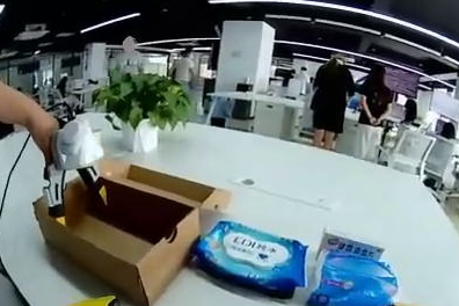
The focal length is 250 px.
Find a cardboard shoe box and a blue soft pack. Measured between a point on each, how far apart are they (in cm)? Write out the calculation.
Cardboard shoe box: pixel (133, 239), depth ≈ 41.7 cm
Blue soft pack: pixel (252, 259), depth ≈ 37.0 cm
Difference across the image ≈ 22.3 cm
Depth difference = 41.7 - 37.0 = 4.7 cm
Distance = √(difference across the image² + depth difference²) = √(22.3² + 4.7²) = 22.8 cm
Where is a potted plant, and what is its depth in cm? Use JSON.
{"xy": [148, 102], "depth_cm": 75.3}
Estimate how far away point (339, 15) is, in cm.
400.4
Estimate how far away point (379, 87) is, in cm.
245.8
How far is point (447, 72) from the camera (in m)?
4.364
